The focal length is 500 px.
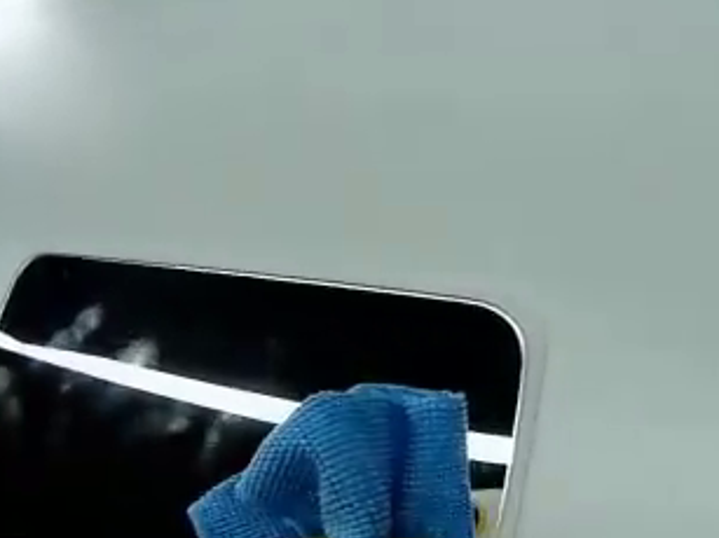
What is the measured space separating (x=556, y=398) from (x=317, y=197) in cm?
11.6

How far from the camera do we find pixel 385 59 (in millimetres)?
230

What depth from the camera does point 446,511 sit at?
10.4 cm

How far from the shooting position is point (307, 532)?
0.349ft

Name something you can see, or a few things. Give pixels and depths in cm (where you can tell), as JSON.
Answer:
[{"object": "dark mirror", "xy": [169, 429]}, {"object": "blue cloth", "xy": [343, 483], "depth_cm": 10.0}]

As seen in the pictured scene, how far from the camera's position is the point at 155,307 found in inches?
6.97

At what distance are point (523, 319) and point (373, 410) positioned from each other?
67 mm

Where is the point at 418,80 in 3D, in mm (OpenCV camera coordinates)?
(28, -88, 218)

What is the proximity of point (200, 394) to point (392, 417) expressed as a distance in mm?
76

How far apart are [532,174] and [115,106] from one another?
9.40 inches

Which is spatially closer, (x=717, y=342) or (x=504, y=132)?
(x=717, y=342)

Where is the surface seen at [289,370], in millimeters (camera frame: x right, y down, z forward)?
(-22, 32, 154)

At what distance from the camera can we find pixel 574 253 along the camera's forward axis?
16.1cm

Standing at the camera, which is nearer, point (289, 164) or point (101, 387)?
point (101, 387)

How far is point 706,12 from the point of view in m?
0.222

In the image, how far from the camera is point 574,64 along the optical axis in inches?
8.22

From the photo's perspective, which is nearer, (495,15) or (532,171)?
(532,171)

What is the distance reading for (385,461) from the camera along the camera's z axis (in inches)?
4.12
